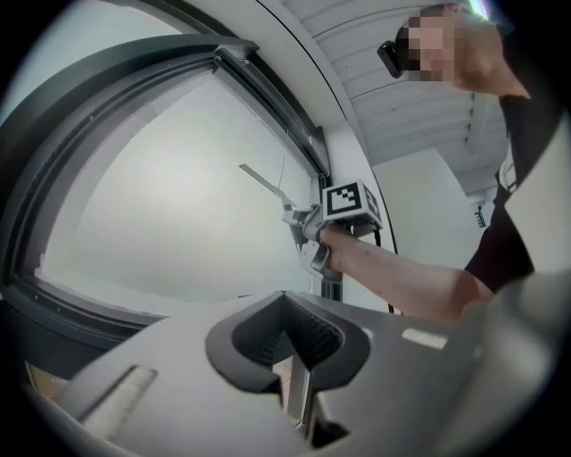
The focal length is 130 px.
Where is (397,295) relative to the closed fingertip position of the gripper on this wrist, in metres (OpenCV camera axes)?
(0.140, 0.033, 0.025)

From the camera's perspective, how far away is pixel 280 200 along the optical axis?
49.7cm

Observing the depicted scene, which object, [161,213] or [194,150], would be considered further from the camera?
[194,150]

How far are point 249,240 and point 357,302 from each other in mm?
512

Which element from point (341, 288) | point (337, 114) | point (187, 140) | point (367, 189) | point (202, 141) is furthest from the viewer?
point (337, 114)

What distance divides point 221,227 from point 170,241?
0.367 ft

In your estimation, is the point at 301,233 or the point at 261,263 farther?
the point at 261,263

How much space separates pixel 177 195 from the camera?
0.711 feet

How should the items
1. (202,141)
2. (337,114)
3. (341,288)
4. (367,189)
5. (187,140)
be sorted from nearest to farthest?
(367,189)
(187,140)
(202,141)
(341,288)
(337,114)

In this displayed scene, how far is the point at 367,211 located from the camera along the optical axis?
161mm

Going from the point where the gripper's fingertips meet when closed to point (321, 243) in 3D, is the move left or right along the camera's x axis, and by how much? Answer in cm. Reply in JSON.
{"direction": "right", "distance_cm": 5.3}

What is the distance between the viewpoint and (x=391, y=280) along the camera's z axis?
0.470ft

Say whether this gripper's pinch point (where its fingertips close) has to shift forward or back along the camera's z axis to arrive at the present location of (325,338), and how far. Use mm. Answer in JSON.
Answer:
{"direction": "back", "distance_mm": 49}

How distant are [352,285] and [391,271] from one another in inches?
18.14

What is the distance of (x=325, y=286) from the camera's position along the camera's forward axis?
536 millimetres

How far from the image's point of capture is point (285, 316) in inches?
3.83

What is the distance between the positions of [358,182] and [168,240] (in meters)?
0.330

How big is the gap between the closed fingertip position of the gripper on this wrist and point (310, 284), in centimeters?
49.8

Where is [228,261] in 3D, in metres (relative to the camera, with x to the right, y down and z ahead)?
(-0.123, 0.069, 0.284)

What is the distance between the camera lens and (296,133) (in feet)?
1.774

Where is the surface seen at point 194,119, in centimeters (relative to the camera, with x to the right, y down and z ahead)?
(-23.7, -29.2, 25.4)

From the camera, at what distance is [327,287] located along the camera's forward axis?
529 mm

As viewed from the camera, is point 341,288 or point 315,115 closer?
point 341,288

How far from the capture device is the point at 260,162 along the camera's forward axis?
17.63 inches

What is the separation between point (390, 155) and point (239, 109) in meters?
2.100

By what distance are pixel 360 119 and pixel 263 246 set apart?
70.82 inches

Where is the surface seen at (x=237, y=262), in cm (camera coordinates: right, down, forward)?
(-10.9, 7.7, 30.1)
